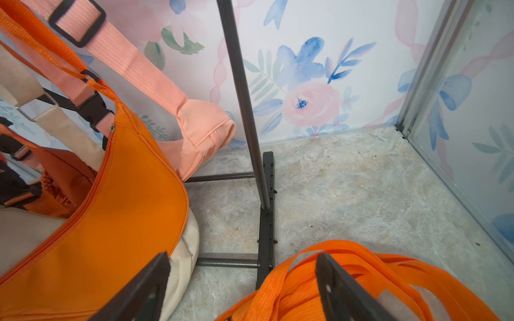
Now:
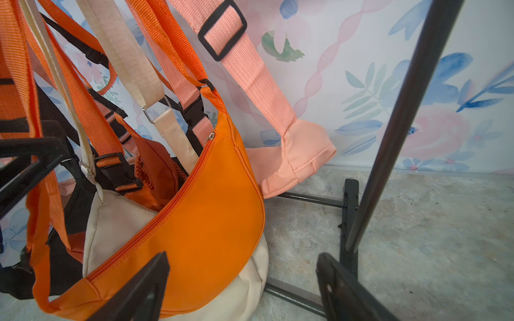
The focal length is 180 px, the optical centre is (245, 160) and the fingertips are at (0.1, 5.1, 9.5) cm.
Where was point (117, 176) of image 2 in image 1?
[4, 187]
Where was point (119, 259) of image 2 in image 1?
[15, 274]
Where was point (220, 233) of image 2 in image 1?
[142, 222]
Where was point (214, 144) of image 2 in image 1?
[116, 135]
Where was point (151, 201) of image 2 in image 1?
[59, 210]
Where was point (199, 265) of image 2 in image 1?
[121, 258]
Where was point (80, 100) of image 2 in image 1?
out of view
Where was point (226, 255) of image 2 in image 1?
[152, 241]
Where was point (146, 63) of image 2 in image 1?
[8, 57]
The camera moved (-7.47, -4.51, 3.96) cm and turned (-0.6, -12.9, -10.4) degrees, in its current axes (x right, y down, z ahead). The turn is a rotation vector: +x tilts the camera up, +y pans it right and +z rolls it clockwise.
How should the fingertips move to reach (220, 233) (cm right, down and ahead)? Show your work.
Match in image 1: (142, 222)
Lens distortion: small
Without the rotation = (142, 222) rotated by (0.6, 12.9, 10.4) degrees = (182, 200)
Parallax in x = 182 − 220 = -38 px
Pixels from centre = 182 − 245 = -63 px
Depth = (focal length × move right − pixels from centre × move ahead) ÷ parallax = (180 × (-7.47) − (-63) × 3.96) ÷ (-38) = (-1344.6 − (-249.48)) ÷ (-38) = -1095.12 ÷ (-38) = 28.8 cm
Right of the camera ≈ -3.9 cm
Down from the camera ≈ 10.9 cm
From the fingertips = (right, down, depth) − fingertips = (-3.9, 10.9, 28.8) − (0.1, 5.1, 9.5) = (-4.0, 5.8, 19.3) cm
Between the fingers? no
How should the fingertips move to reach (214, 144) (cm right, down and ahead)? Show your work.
Match in image 1: (116, 135)
Lens distortion: small
Without the rotation = (116, 135) rotated by (0.6, 12.9, 10.4) degrees = (175, 119)
Parallax in x = 175 − 214 = -39 px
Pixels from centre = 175 − 245 = -70 px
Depth = (focal length × move right − pixels from centre × move ahead) ÷ parallax = (180 × (-7.47) − (-70) × 3.96) ÷ (-39) = (-1344.6 − (-277.2)) ÷ (-39) = -1067.4 ÷ (-39) = 27.4 cm
Right of the camera = (x − centre x) × depth ÷ focal length = (214 − 245) × 27.4 ÷ 180 = -4.7 cm
Down from the camera = (y − centre y) × depth ÷ focal length = (144 − 160) × 27.4 ÷ 180 = -2.4 cm
From the fingertips = (right, down, depth) − fingertips = (-4.7, -2.4, 27.4) − (0.1, 5.1, 9.5) = (-4.8, -7.5, 17.9) cm
Between the fingers? no
